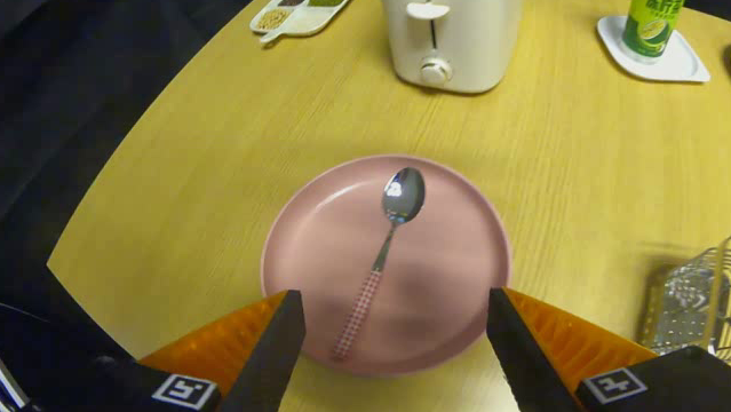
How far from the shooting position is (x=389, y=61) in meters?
0.427

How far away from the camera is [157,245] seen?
0.368m

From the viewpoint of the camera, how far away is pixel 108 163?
1.515 ft

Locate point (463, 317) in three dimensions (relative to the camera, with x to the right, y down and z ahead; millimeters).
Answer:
(71, 97, 263)

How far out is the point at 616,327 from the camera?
23.0cm

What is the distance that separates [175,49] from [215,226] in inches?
27.11

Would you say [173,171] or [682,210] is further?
[173,171]

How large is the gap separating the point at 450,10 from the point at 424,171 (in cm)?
16.3

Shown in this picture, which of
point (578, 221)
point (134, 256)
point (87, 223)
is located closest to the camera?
point (578, 221)

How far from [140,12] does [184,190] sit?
632 mm

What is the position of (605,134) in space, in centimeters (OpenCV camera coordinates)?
(23.7, -7.4, 31.0)

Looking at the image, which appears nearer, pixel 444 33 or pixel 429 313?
pixel 429 313

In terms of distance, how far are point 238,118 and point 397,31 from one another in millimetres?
228

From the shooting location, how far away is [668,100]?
302mm

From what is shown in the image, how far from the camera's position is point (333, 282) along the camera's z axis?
0.988 feet

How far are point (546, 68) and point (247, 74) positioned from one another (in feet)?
1.289

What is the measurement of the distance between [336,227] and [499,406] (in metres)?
0.216

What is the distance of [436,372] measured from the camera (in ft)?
0.843

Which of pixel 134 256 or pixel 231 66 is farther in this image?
pixel 231 66

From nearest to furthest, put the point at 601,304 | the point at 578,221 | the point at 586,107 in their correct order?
the point at 601,304
the point at 578,221
the point at 586,107

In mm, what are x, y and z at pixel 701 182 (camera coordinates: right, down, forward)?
(320, -10, 252)

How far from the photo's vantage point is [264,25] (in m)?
0.509

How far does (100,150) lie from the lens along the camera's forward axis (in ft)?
2.422
